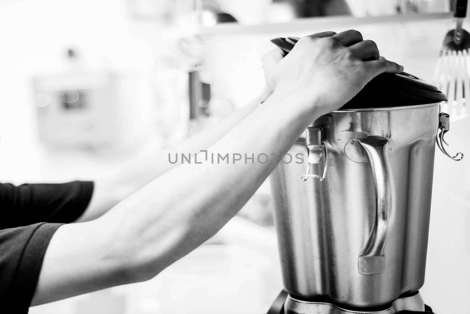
In this image, is the metal latch @ x=317, y=145 narrower than 10 mm?
no
Ignore everything else; how wide is the metal pitcher @ x=358, y=205?
202 mm
How long is the metal latch @ x=317, y=145?
71 mm
Okay, and how long is the black blender lid @ x=387, y=88?
217 mm
